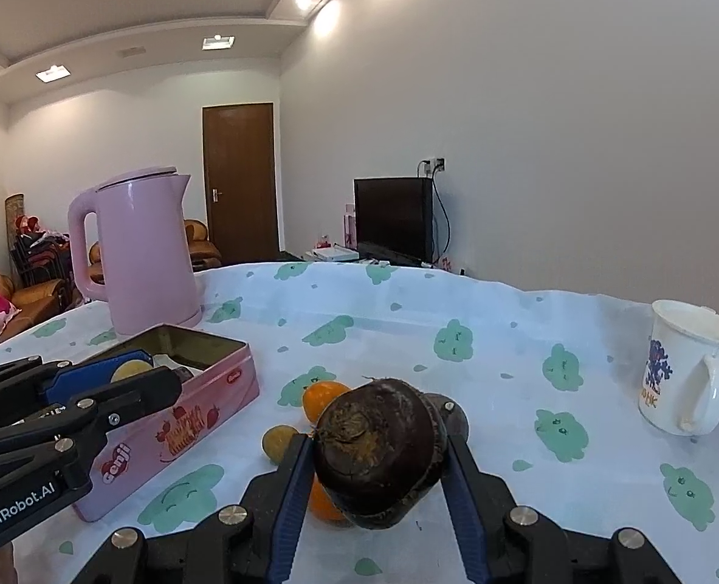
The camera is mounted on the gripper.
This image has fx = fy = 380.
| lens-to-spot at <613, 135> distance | 39.6 inches |
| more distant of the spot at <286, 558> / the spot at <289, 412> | the spot at <289, 412> |
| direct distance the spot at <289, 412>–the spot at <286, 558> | 9.0 inches |
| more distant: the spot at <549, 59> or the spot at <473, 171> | the spot at <473, 171> |
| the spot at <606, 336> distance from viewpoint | 13.3 inches |
